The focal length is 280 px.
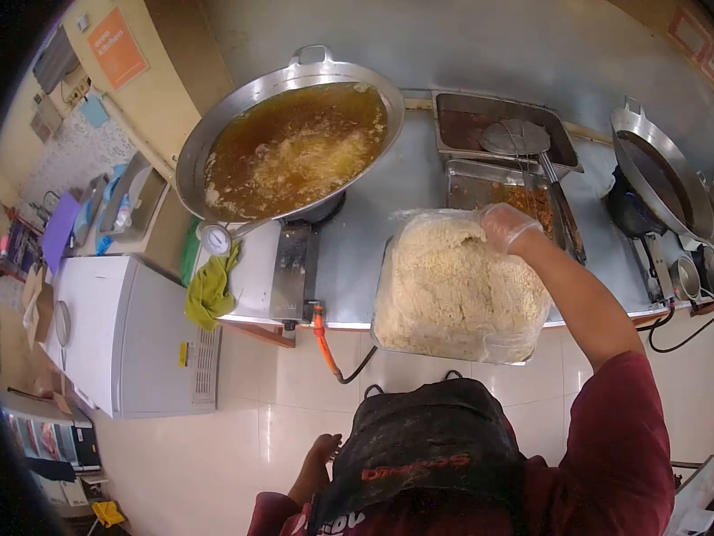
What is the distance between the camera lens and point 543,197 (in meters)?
0.697

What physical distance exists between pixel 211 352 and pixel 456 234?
4.182ft

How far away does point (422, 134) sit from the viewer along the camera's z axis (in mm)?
886

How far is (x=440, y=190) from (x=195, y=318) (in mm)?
822

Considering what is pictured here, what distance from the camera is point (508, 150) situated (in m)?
0.736

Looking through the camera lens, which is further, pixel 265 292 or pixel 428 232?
pixel 265 292

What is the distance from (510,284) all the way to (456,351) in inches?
6.68

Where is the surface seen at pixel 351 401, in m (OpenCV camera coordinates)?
(-0.054, 0.735, 1.405)

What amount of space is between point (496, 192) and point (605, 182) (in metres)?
0.568

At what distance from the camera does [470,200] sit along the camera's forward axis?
29.74 inches

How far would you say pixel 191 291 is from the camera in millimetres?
719

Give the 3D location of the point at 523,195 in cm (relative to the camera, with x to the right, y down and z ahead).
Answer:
(50.2, -22.7, 71.2)

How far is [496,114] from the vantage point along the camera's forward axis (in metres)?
0.759

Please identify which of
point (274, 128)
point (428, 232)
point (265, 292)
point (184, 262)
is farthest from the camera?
point (184, 262)

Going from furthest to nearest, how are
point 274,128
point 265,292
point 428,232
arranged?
point 265,292 → point 274,128 → point 428,232

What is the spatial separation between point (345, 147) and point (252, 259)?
1.356 feet

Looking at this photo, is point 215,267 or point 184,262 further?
point 184,262

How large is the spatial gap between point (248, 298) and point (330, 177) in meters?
0.393

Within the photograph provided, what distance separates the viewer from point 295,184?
52.3 centimetres

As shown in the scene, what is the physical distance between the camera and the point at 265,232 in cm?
78.9

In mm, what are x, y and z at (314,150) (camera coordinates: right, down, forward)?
(-98, -250, 547)

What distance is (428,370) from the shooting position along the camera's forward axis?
4.867 ft
